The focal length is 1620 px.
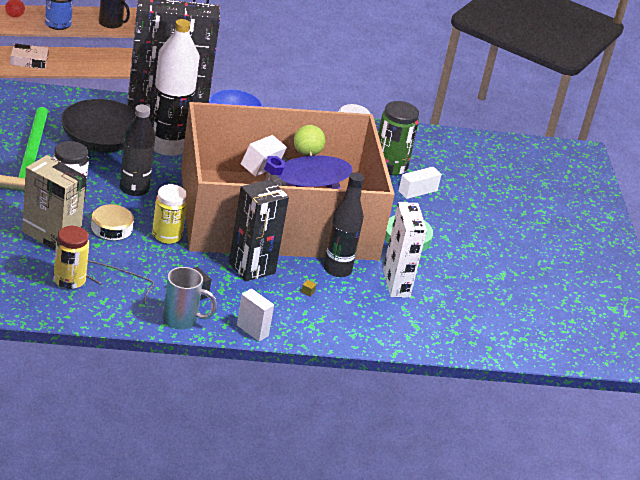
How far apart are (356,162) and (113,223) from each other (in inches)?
23.59

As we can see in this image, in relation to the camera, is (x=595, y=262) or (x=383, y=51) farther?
(x=383, y=51)

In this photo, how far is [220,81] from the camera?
5370 millimetres

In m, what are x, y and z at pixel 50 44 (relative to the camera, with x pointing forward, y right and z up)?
(5.389, -0.895, 0.649)

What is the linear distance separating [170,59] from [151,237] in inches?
15.56

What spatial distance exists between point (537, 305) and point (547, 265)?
0.149m

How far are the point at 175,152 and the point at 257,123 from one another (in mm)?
210

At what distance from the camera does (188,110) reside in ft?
11.359

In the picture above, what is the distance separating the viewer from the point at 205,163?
11.628 ft

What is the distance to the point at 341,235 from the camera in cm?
326.4

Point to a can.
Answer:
(112, 222)

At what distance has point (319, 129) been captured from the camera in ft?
11.313

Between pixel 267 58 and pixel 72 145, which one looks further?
pixel 267 58

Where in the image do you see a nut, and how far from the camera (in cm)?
[274, 165], 336.8 cm

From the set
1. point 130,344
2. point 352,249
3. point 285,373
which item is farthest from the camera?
point 285,373

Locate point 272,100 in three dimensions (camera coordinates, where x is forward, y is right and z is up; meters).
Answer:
(5.325, -0.156, 0.458)

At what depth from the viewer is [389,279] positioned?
3311 mm

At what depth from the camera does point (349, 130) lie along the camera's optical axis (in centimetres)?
353.9

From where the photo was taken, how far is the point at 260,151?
134.04 inches
